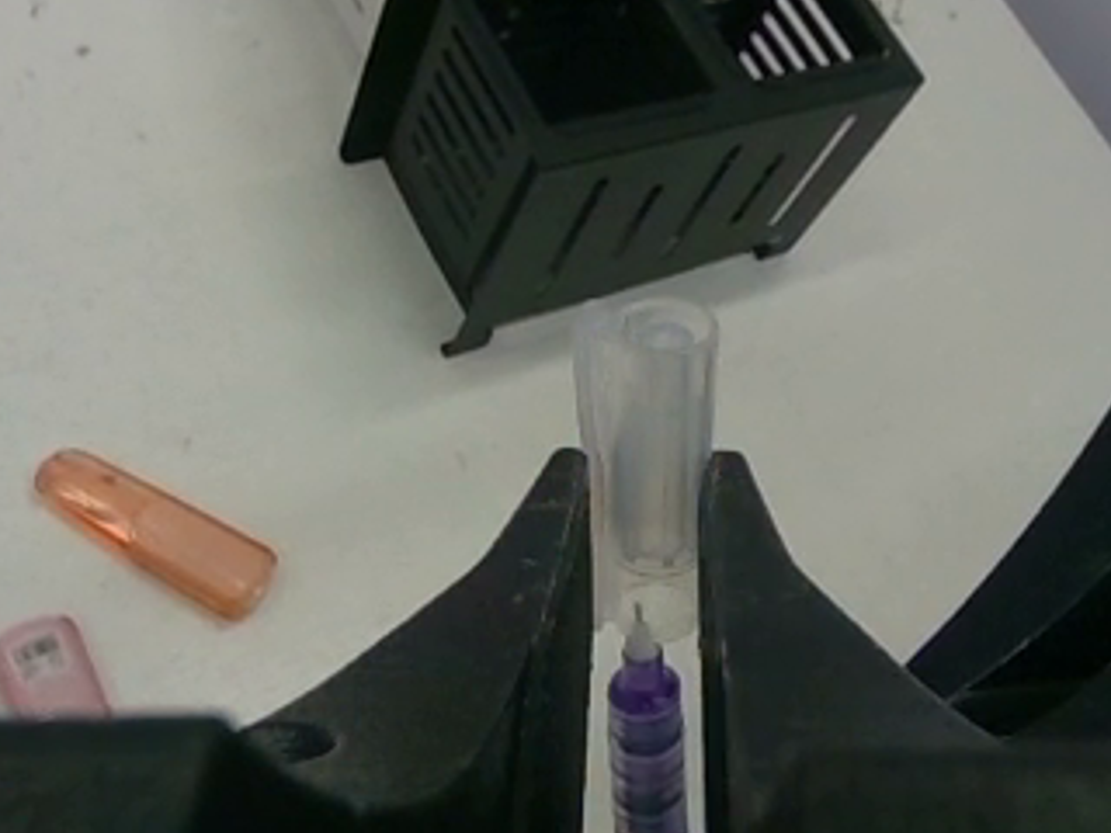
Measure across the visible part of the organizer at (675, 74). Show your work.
Real span ≈ 21.4 cm
Edges: (387, 160), (874, 8)
Span in pixels = √((874 − 387)² + (160 − 8)²) = 510 px
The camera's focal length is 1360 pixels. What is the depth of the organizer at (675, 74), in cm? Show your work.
Distance = focal length × real span / span in pixels = 1360 × 21.4 / 510 = 57.1 cm
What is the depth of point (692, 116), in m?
0.495
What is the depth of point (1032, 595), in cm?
20.3
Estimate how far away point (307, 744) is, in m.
0.075
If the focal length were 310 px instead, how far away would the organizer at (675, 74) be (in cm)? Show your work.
Distance = focal length × real span / span in pixels = 310 × 21.4 / 510 = 13.0 cm
